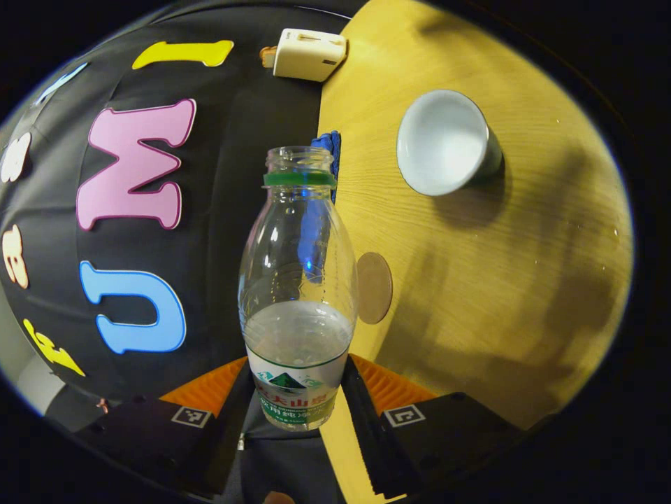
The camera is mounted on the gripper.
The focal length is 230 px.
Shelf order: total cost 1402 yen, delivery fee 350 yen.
What's the distance from my viewpoint to the spot at [370, 173]? Roughly 276 millimetres.
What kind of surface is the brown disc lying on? It is lying on a light yellowish wooden surface.
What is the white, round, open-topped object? A cup
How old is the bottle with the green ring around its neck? Can't tell from the photo
Which one is more in the foreground, the spot at [269, 403] or the spot at [271, 110]? Going with the spot at [269, 403].
I wonder if the round brown coaster at [374, 288] is further away from the camera than the spot at [252, 253]. (yes/no) Yes
Quick one: depth of the spot at [170, 274]? Close to 431 millimetres.
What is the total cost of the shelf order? 1402 yen
